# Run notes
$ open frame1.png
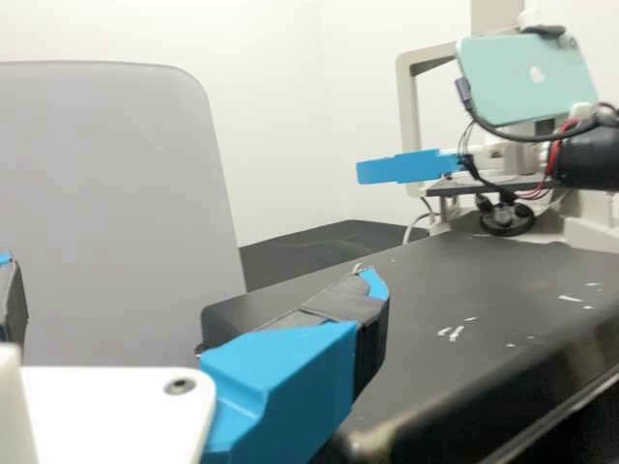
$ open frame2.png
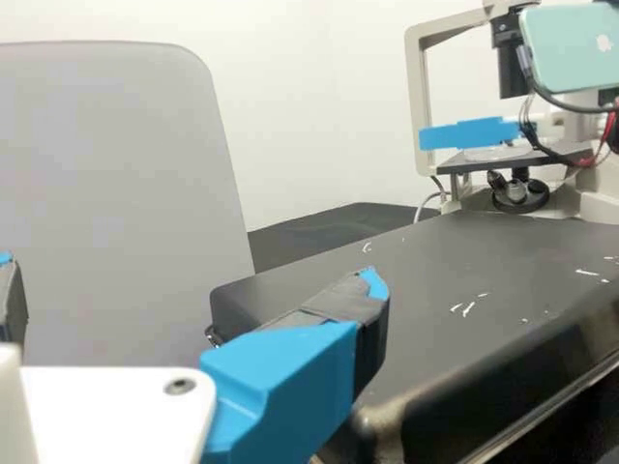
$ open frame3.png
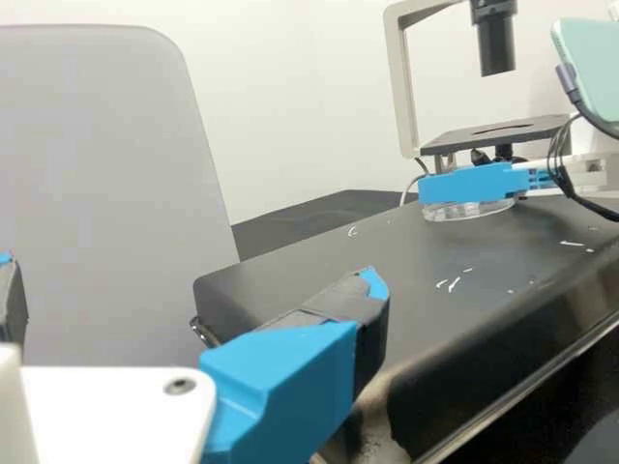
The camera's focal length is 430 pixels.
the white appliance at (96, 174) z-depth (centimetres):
39.6
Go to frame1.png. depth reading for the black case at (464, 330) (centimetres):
31.1
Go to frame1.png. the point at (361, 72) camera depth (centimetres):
137.0
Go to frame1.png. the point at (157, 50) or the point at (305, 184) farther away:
point at (305, 184)
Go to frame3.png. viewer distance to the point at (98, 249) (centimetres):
40.0
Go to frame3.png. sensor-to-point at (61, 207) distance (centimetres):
38.2
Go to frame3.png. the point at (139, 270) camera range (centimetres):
42.1
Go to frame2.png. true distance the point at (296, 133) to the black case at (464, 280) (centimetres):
114.6
